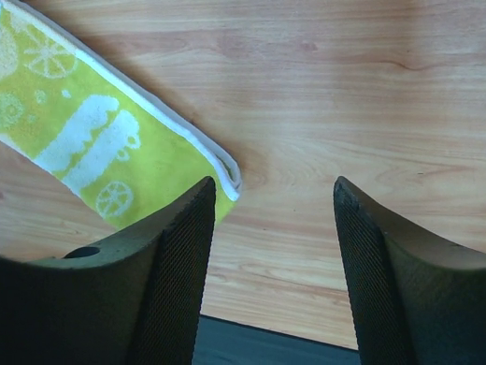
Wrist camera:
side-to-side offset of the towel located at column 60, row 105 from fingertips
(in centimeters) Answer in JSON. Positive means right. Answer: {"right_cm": -16.5}
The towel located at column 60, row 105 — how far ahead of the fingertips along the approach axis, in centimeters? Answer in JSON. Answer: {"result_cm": 11.6}
